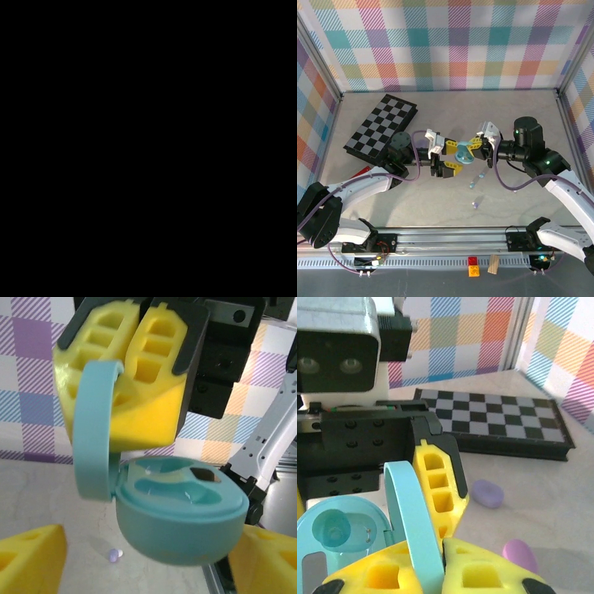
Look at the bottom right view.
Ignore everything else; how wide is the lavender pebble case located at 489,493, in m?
0.059 metres
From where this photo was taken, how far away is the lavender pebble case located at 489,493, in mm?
458 millimetres
